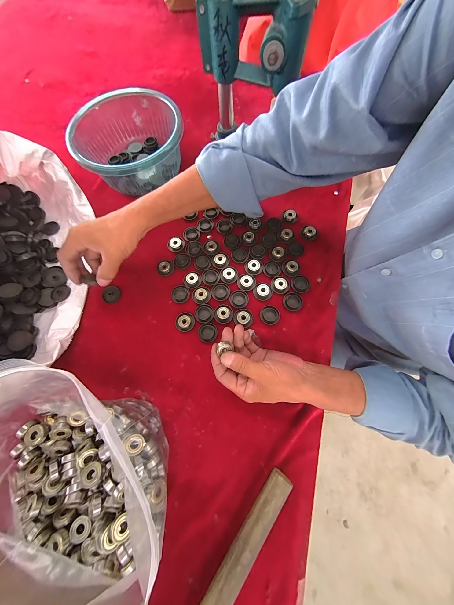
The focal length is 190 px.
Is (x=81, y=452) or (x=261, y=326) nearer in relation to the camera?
(x=81, y=452)

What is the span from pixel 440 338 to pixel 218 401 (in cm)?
28.5

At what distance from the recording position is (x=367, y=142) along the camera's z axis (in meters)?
0.214

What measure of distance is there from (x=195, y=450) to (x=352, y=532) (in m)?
1.100

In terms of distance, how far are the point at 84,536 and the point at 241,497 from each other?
0.596 ft

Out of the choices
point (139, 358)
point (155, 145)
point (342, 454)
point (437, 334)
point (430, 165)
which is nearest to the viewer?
point (430, 165)

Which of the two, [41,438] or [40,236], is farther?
[40,236]

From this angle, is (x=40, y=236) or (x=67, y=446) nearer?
(x=67, y=446)

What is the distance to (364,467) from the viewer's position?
893mm

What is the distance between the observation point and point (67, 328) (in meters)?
0.329

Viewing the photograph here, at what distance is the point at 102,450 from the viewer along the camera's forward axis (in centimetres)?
22.2

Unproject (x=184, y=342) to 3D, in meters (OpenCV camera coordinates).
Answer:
(-0.072, 0.068, 0.331)

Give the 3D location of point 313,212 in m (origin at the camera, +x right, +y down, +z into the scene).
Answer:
(0.177, -0.186, 0.396)

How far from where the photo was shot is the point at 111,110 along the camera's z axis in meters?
0.410

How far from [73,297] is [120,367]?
0.155 meters

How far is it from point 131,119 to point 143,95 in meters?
0.056

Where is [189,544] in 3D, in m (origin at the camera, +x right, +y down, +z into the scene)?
(-0.050, 0.321, 0.255)

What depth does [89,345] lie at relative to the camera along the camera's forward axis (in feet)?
1.091

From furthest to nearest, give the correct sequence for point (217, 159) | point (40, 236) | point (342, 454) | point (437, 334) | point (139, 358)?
point (342, 454) → point (40, 236) → point (139, 358) → point (217, 159) → point (437, 334)

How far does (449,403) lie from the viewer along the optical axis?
9.41 inches

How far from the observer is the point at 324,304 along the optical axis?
33.9 cm

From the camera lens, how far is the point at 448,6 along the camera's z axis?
141mm

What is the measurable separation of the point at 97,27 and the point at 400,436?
4.387 ft
